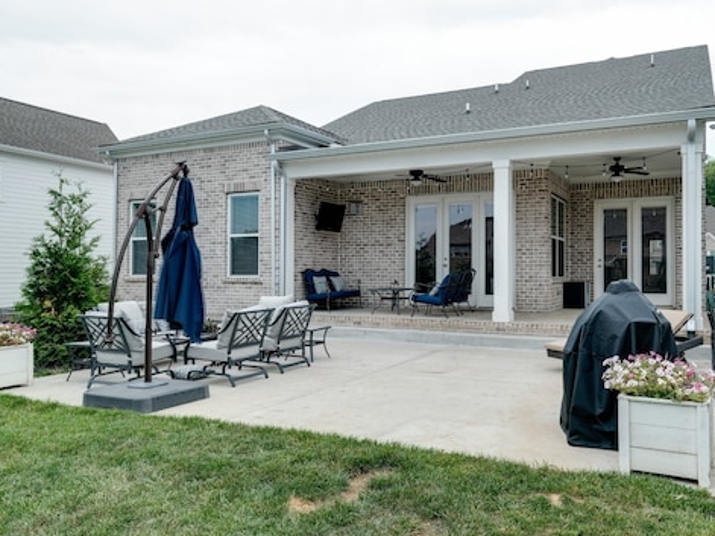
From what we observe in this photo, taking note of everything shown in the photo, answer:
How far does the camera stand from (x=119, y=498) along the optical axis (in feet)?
10.4

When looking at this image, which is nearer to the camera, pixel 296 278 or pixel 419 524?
pixel 419 524

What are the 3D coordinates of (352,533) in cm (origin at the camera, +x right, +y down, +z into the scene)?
(-2, 123, 268)

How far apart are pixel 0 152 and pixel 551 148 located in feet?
50.5

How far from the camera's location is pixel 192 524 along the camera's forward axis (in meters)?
2.84

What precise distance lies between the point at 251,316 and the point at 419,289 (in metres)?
6.18

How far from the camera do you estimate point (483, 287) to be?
1175 centimetres

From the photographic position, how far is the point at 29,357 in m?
6.57

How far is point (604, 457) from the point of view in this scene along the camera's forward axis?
362 centimetres

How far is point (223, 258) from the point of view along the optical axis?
11777 mm

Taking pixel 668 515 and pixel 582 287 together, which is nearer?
pixel 668 515

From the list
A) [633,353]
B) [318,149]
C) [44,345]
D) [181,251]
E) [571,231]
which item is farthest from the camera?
[571,231]

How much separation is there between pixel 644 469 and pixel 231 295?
369 inches

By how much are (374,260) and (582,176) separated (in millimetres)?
4688

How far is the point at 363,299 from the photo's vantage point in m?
12.8

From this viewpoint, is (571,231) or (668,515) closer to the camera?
(668,515)

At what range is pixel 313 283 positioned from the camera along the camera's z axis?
38.1ft

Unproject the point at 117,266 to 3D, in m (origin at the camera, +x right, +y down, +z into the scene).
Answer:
(-2.15, -0.01, 5.32)

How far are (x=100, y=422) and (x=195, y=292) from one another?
2.10m

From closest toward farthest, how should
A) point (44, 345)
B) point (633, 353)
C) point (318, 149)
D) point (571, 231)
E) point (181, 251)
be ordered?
point (633, 353) → point (181, 251) → point (44, 345) → point (318, 149) → point (571, 231)

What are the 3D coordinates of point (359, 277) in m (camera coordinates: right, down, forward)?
(0.05, 0.20, 12.62)

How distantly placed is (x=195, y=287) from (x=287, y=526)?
419 centimetres

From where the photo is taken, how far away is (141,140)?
12542mm
